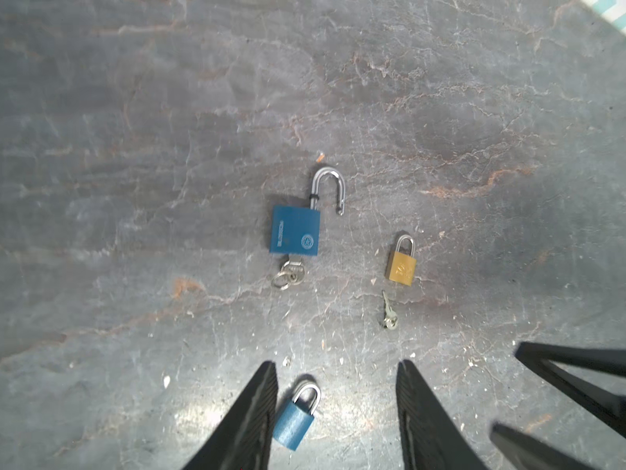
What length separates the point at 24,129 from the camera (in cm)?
17.6

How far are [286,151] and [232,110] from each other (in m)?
0.050

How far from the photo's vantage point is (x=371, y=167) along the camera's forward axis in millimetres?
239

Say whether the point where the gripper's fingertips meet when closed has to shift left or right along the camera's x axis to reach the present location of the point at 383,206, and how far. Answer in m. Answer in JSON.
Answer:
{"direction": "right", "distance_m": 0.060}

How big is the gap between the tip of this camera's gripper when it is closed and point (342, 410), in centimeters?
15.3

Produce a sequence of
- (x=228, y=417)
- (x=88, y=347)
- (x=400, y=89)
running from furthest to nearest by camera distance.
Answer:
(x=400, y=89) → (x=88, y=347) → (x=228, y=417)

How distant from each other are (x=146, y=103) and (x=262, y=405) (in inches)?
8.03

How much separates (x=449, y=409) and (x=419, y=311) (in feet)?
0.308

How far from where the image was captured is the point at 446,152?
0.869 ft

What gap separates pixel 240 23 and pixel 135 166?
0.135 meters

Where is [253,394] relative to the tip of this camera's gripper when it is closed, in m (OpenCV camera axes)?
(-0.024, -0.006, -0.018)

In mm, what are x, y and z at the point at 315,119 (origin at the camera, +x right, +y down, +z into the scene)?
(4, -95, 227)

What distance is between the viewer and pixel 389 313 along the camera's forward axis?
0.774ft

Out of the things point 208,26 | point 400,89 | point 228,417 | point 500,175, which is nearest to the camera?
point 228,417

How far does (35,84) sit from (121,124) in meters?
0.048

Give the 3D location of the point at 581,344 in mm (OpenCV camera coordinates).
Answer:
(340, 129, 307)

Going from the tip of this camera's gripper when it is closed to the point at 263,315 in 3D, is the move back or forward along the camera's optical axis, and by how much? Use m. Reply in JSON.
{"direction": "forward", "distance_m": 0.112}

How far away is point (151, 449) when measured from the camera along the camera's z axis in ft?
0.605

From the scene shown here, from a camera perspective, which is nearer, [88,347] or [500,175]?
[88,347]

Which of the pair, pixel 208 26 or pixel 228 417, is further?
pixel 208 26

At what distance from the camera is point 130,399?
0.183 metres

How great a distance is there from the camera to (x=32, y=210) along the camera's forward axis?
6.90 inches

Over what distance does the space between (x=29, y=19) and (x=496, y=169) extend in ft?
1.346

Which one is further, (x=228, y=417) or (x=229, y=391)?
(x=229, y=391)

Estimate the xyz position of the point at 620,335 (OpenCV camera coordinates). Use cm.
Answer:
(42.5, 13.0, 33.0)

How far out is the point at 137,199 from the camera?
19.0 centimetres

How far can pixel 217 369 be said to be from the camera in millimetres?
197
